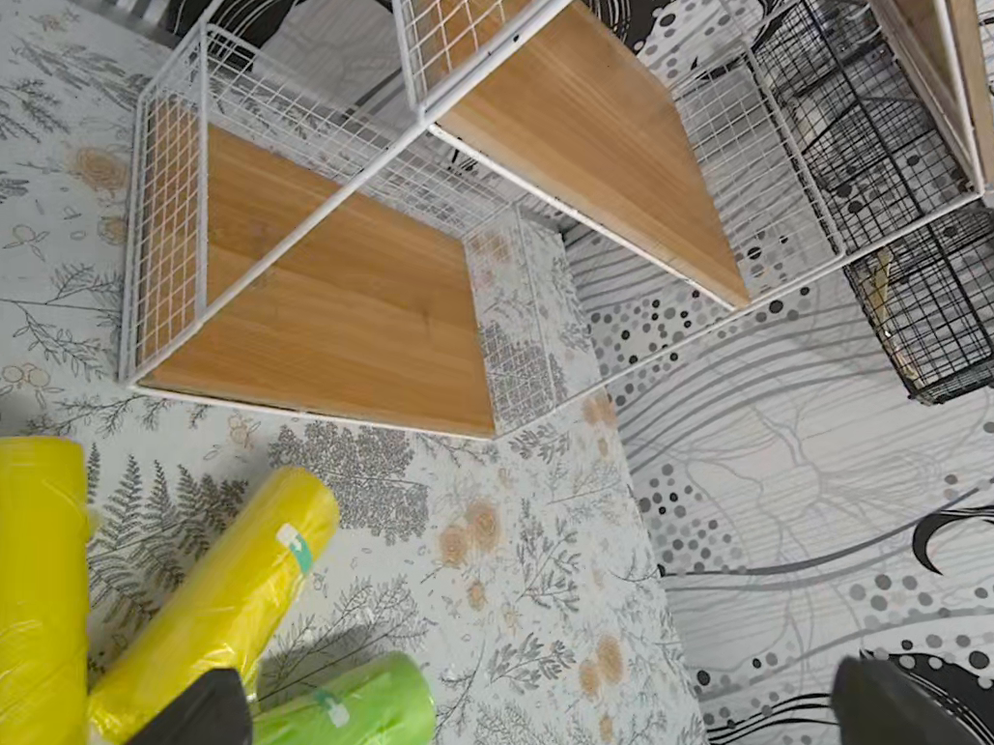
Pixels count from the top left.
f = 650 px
> Which direction, right or left, would the labelled yellow roll at pixel (217,620) travel in this view if relocated farther from the gripper on the same side?
left
> Measuring sideways from the labelled yellow roll at pixel (217,620), which edge of the frame, left or right, could a ruler reach only in the longest distance?
right
> If I draw an arrow from the gripper to the green roll at pixel (333,741), does it point right or left?
left
> If the photo were rotated 90 degrees clockwise, which would be further right: the green roll at pixel (333,741) or the labelled yellow roll at pixel (217,620)?
the labelled yellow roll
> Suppose two copies of the green roll at pixel (333,741) slid sideways at the same speed in opposite directions. Which way, left or right, is the one that exits the photo first going?
left
